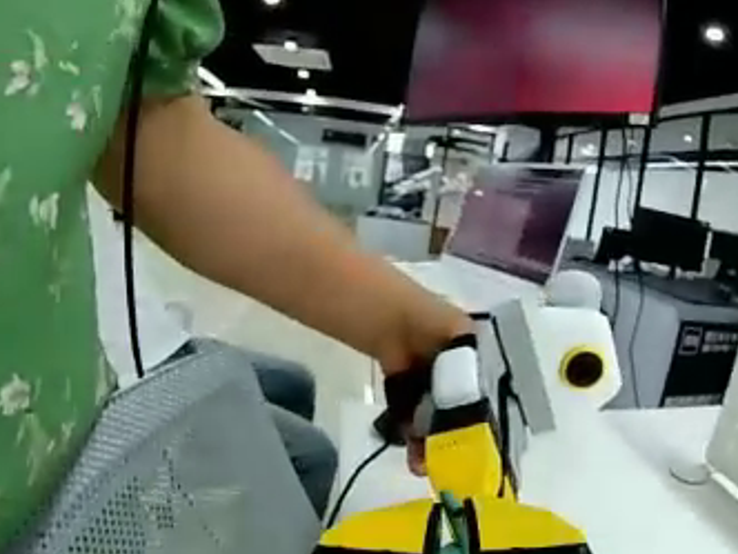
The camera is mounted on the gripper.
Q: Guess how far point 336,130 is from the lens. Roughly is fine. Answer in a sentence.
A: That's 539 cm.
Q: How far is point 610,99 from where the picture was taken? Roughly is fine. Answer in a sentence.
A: It's about 59 cm away.
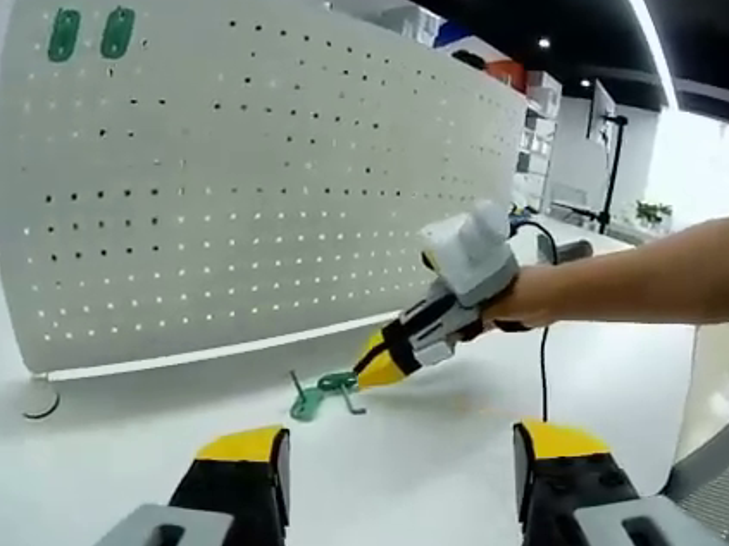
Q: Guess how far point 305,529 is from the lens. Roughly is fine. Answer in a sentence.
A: That's 20 cm.
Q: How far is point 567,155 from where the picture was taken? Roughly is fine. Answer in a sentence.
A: It's about 474 cm away.
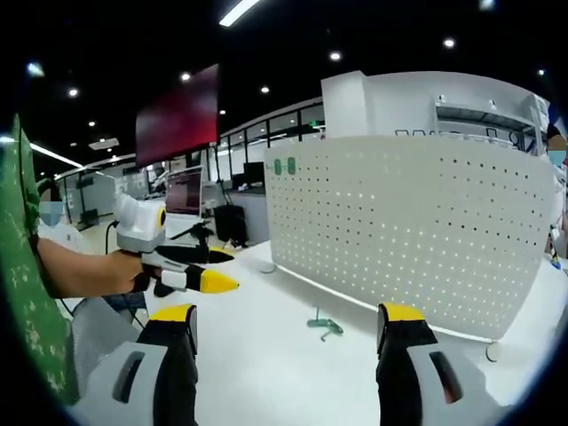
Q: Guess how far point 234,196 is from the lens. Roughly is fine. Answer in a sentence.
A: That's 280 cm.
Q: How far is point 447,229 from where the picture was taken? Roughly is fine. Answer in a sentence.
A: It's about 23 cm away.
